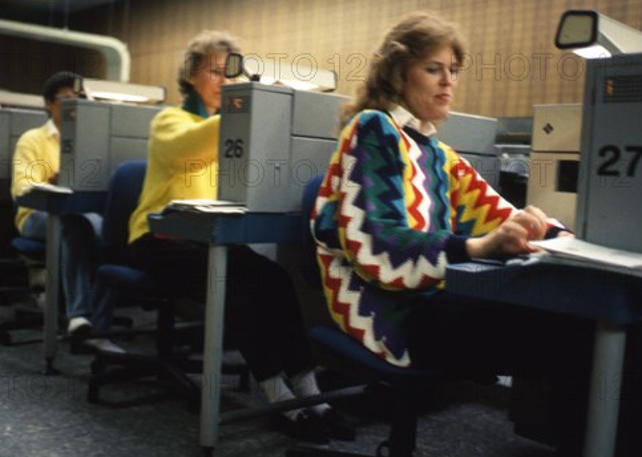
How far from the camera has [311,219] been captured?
69.5 inches

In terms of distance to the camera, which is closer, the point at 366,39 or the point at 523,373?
the point at 523,373

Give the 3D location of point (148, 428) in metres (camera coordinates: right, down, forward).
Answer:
(-0.55, 0.64, 2.33)

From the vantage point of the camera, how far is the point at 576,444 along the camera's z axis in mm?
2018

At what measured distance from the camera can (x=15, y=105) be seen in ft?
14.7

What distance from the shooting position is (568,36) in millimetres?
1287

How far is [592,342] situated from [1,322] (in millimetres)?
2894

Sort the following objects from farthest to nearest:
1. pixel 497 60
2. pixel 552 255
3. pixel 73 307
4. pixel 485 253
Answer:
pixel 497 60 → pixel 73 307 → pixel 485 253 → pixel 552 255

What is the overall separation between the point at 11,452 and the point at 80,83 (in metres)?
1.77

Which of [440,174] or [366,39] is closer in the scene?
[440,174]

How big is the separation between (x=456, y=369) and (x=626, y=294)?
1.51 feet

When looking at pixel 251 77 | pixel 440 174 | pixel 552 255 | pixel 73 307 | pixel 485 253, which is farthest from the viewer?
pixel 73 307

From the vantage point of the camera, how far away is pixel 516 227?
1.35 m

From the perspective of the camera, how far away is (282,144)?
211cm

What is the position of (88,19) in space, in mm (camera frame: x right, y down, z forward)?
(-2622, -2360, 8242)

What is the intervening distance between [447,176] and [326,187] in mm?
306

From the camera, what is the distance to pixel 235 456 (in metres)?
2.13

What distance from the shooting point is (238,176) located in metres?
2.05

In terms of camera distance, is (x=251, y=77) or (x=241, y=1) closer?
(x=251, y=77)

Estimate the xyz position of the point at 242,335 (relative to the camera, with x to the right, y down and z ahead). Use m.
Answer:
(-0.24, 0.33, 2.24)

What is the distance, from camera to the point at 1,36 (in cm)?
865

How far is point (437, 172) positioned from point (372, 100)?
23 cm

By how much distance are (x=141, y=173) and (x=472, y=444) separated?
148cm
